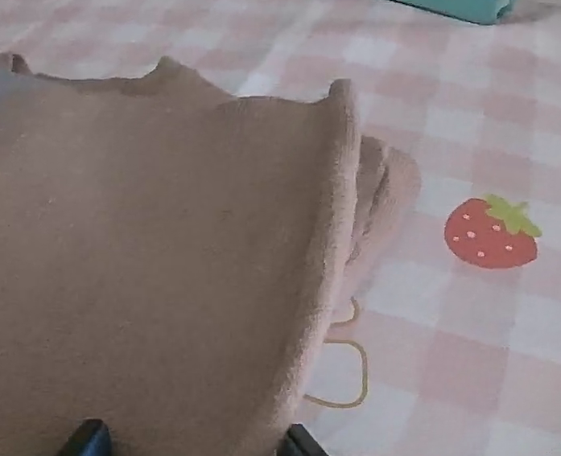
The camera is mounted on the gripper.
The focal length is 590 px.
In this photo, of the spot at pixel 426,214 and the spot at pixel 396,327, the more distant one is the spot at pixel 426,214.
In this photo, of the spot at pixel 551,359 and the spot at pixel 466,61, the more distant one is the spot at pixel 466,61.
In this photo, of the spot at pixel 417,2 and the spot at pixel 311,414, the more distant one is the spot at pixel 417,2.
